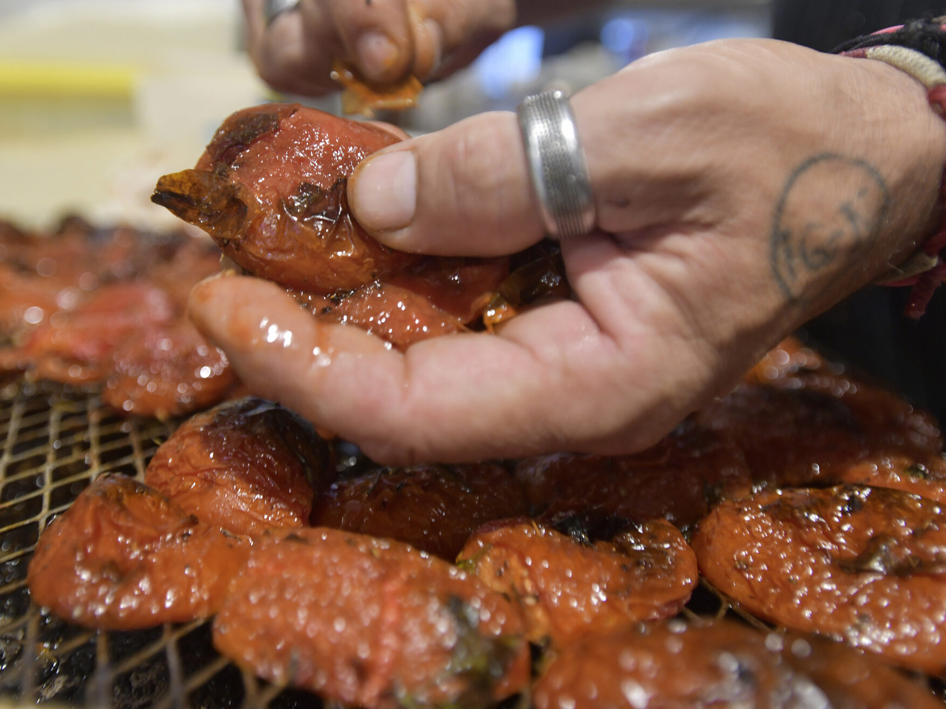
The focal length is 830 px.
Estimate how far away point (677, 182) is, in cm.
13.0
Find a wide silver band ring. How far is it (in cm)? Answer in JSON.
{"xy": [556, 165], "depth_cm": 13.0}
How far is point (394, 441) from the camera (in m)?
0.138
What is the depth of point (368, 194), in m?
0.145
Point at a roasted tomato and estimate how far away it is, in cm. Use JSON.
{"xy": [878, 576], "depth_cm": 14.1}
